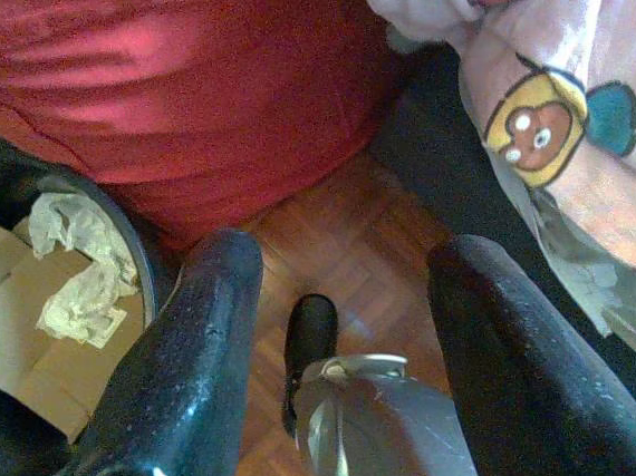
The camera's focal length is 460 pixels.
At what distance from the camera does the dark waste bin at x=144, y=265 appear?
351 mm
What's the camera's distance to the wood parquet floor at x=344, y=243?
667 mm
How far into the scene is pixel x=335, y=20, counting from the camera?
340 mm
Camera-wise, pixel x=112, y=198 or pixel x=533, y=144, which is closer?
Pixel x=533, y=144
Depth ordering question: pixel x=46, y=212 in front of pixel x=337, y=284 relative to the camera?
Yep
